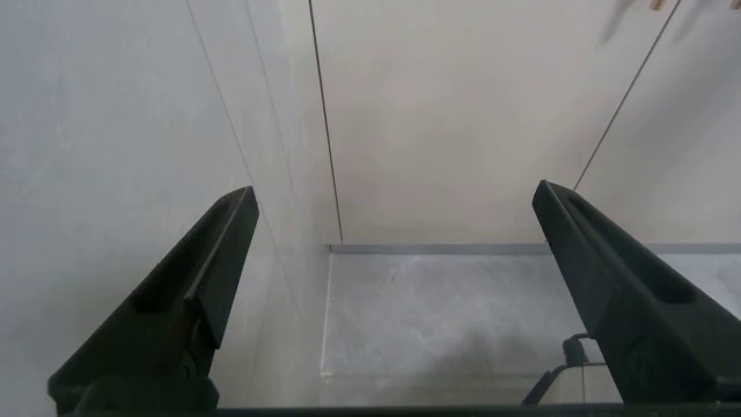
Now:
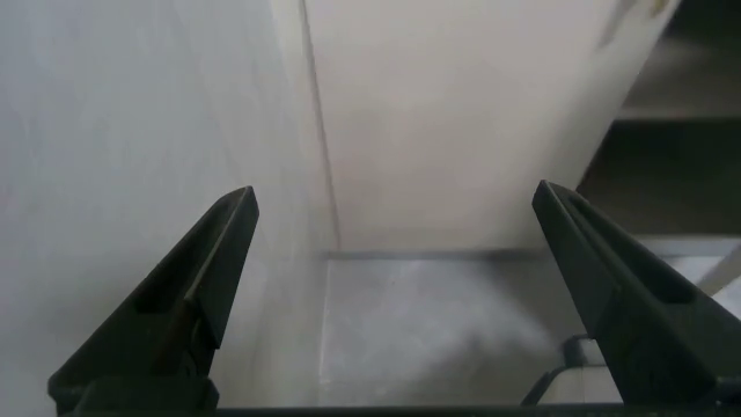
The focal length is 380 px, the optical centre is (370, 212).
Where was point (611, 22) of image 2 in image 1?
[615, 16]
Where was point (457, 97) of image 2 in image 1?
[460, 92]
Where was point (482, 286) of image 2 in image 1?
[484, 282]
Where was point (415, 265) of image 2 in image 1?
[417, 261]
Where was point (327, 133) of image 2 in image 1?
[329, 127]
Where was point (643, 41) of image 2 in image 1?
[647, 35]
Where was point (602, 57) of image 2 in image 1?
[606, 51]
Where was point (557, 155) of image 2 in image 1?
[560, 151]
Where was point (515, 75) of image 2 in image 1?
[518, 70]
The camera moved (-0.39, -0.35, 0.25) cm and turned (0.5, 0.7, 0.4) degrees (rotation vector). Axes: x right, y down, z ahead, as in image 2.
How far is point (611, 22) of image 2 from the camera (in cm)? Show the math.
In image 1: (615, 16)
Lens distortion: small
Corrected for the turn = (615, 16) rotated by (-0.5, -0.7, -0.4) degrees = (606, 20)
Shift in x = 606 - 611 = -5 px, too small to triangulate
Depth by eye ≈ 39.4 cm
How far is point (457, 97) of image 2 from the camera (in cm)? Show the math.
In image 1: (460, 92)
Lens distortion: small
Corrected for the turn = (460, 92) rotated by (-0.5, -0.7, -0.4) degrees = (454, 95)
Shift in x = 454 - 457 = -3 px, too small to triangulate
Depth by eye ≈ 46.3 cm
